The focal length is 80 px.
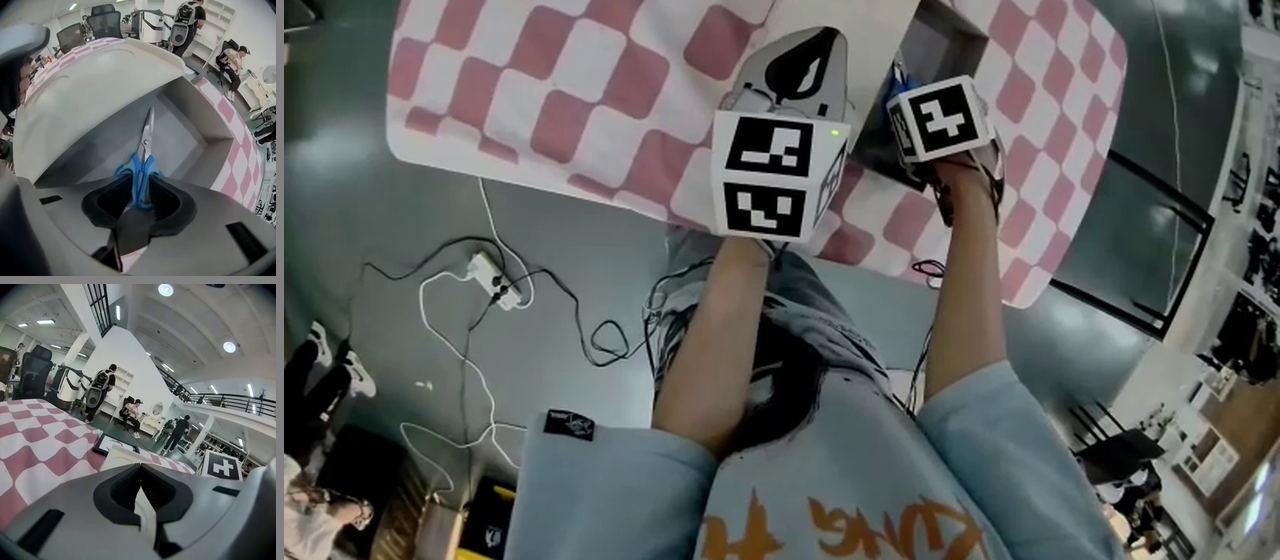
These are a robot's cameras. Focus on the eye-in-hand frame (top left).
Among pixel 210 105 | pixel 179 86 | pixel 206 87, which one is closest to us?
pixel 210 105

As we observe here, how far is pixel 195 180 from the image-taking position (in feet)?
0.30

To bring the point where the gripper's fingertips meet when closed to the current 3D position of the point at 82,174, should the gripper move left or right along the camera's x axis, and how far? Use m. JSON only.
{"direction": "left", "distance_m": 0.080}

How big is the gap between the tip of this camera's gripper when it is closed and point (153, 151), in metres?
0.04

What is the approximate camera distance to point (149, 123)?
0.411 ft

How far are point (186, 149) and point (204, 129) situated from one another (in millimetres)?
48

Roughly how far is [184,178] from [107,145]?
0.13m

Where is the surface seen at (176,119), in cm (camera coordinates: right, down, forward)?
(6.9, -3.3, 13.6)

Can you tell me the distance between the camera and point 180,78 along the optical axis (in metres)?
0.10

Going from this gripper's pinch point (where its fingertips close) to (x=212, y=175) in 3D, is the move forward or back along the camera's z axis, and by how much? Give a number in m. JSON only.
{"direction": "back", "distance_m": 0.034}

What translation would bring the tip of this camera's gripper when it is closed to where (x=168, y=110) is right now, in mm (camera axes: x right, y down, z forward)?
(59, -99, 30)

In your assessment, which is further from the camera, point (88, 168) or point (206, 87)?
point (206, 87)

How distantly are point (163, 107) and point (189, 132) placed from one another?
0.213 ft

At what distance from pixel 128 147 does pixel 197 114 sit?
0.12 meters

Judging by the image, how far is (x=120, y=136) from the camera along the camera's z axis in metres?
0.12

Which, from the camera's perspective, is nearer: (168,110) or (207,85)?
(168,110)

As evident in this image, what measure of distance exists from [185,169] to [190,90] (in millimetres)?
124

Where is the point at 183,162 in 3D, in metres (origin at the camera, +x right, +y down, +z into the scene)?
(0.072, 0.040, 0.119)

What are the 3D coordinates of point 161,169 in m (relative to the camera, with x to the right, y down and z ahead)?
(0.036, 0.047, 0.116)

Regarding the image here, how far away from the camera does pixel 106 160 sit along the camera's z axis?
112mm

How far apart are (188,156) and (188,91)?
105 mm

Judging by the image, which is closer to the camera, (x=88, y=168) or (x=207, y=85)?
(x=88, y=168)

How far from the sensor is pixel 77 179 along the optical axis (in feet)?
0.35

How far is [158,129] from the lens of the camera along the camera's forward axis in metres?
0.13

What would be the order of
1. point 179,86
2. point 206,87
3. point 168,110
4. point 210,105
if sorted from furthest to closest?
point 206,87
point 168,110
point 179,86
point 210,105

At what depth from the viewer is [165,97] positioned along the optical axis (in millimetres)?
145

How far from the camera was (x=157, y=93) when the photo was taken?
14.4 cm
